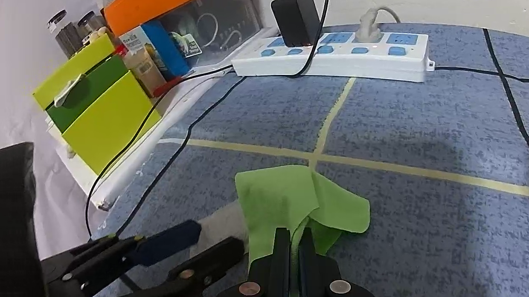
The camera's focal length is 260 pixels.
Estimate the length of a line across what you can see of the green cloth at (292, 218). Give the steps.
Real span ≈ 7.3 cm
Edges: (247, 227), (369, 205)
Span in pixels = sqrt((369 - 247)^2 + (227 - 205)^2) = 124 px
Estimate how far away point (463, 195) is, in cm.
14.1
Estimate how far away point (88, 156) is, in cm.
30.4
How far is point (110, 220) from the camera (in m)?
0.232
